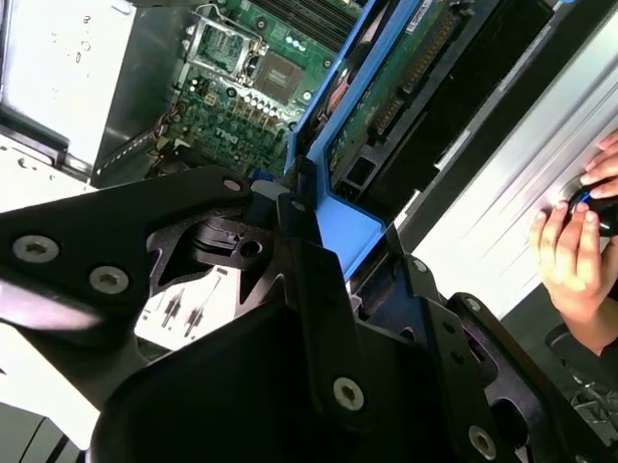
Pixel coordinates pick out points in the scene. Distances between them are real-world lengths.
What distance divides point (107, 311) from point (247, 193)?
54mm

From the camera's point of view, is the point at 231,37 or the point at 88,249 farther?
the point at 231,37

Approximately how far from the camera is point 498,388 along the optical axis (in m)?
0.104

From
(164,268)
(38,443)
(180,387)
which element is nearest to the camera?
(180,387)

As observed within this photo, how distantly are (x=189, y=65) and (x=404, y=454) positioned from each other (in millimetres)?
421

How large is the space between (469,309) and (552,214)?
1.406 feet

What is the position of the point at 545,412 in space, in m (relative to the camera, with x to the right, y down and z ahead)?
(0.055, 0.042, 0.091)

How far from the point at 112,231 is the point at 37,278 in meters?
0.017

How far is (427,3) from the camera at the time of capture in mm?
127

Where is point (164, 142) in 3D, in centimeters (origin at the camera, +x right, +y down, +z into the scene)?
(-15.9, -9.8, 43.5)

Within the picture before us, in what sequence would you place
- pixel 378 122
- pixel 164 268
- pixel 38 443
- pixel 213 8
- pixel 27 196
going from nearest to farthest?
pixel 164 268 < pixel 378 122 < pixel 27 196 < pixel 213 8 < pixel 38 443

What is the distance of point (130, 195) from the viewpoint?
0.286 ft

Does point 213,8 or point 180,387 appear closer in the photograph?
point 180,387

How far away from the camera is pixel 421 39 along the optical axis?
0.123 metres

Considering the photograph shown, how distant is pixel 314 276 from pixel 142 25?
0.904ft

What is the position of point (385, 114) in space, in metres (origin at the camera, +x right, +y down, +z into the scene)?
(0.025, -0.039, 0.131)

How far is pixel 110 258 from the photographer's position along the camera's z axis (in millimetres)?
71

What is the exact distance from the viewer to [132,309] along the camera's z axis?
0.066 m

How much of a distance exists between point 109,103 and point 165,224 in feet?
0.841

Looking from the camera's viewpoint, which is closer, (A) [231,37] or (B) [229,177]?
(B) [229,177]

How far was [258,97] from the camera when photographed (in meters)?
0.419

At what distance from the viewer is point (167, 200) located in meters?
0.091

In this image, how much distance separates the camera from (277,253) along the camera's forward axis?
0.101 metres
